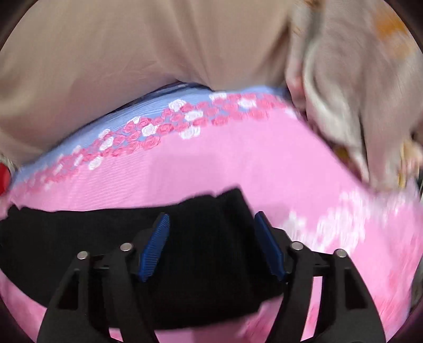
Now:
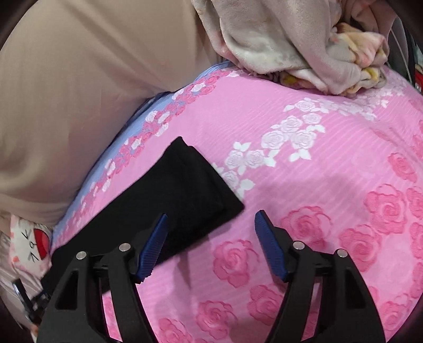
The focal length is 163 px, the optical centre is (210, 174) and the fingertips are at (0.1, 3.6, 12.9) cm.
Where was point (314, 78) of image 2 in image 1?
[364, 166]
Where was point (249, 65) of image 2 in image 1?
[317, 119]
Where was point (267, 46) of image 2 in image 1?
[342, 112]
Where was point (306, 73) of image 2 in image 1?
[361, 159]
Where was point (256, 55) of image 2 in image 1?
[330, 115]
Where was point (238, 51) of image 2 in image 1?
[315, 98]
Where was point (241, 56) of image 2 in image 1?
[315, 104]
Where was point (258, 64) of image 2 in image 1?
[328, 126]
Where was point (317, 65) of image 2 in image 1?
[374, 159]
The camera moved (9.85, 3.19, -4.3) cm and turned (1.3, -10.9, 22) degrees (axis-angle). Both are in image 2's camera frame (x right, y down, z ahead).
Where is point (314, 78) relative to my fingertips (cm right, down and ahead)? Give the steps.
In image 1: (364, 166)
Lens distortion: too large to triangulate
Estimated depth: about 16.2 cm
Right of the camera: about 14.5 cm
Down from the camera: about -13.3 cm
Offset = (right, down, depth) - fingertips = (14.5, -13.3, 16.2) - (0.1, 3.6, 12.9) = (14.4, -16.9, 3.3) cm
Between the fingers? no
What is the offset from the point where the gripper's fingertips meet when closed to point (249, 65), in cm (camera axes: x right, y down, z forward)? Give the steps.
In image 1: (317, 119)
Lens distortion: too large to triangulate
Estimated depth: about 21.9 cm
Right of the camera: about 6.4 cm
Down from the camera: about -18.0 cm
Offset = (right, down, depth) - fingertips = (6.4, -18.0, 21.9) - (0.1, 3.6, 12.9) = (6.3, -21.6, 9.0) cm
Between the fingers? no
